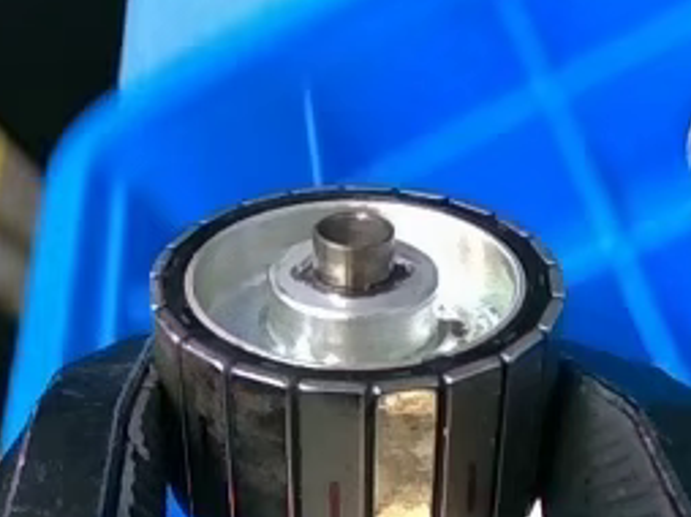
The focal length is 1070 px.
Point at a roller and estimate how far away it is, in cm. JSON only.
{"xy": [352, 379], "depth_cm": 8.1}
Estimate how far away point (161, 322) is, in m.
0.089
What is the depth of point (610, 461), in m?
0.080
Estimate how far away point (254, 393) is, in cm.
8.2
